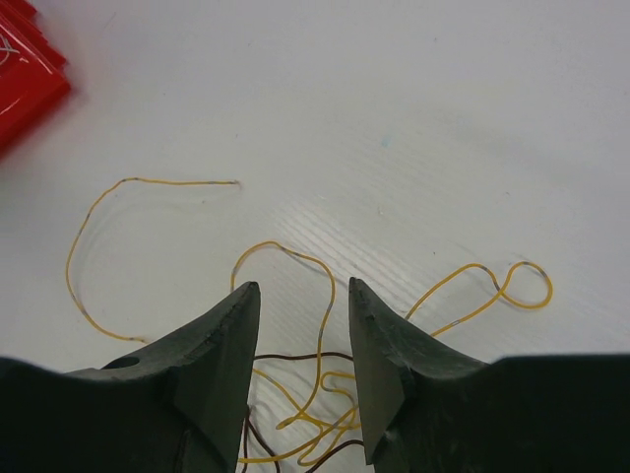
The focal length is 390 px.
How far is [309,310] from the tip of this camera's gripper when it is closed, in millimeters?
70

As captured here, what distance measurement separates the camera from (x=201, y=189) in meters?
0.262

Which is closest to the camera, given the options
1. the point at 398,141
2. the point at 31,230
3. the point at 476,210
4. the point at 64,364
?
the point at 476,210

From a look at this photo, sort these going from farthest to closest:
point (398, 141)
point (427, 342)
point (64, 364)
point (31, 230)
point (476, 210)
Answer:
point (31, 230) > point (64, 364) > point (398, 141) > point (476, 210) > point (427, 342)

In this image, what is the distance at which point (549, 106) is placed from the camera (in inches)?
8.24

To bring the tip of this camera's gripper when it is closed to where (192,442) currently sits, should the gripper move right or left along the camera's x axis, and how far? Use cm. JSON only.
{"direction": "left", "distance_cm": 1.7}

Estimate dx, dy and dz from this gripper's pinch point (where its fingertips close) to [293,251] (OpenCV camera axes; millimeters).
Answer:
(-8, -12, 80)

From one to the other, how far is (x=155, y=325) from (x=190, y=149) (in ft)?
0.403

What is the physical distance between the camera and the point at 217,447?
0.273 ft

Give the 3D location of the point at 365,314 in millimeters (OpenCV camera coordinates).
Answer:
(13, 20, 106)

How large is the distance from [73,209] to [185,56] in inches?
5.77

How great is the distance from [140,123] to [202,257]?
13.0cm

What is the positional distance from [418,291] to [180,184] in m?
0.174

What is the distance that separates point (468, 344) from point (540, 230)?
0.223 feet

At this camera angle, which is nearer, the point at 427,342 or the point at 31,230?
the point at 427,342

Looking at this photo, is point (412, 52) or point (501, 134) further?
point (412, 52)

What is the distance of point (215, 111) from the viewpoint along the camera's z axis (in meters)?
0.279

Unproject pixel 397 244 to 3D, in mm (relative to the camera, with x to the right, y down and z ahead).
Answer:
(44, 3, 212)

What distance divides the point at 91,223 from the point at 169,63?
13.9cm

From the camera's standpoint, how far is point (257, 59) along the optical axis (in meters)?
0.282

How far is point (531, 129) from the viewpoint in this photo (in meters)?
0.209

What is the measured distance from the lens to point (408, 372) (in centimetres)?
6.3

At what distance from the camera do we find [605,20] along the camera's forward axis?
21.5 centimetres

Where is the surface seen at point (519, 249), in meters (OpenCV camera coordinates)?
(0.101, 0.005, 0.193)

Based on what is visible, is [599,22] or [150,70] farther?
[150,70]

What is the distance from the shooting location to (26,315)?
0.902ft

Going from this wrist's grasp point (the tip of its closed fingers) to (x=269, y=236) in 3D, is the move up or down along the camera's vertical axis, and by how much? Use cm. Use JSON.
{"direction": "up", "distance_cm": 2.1}
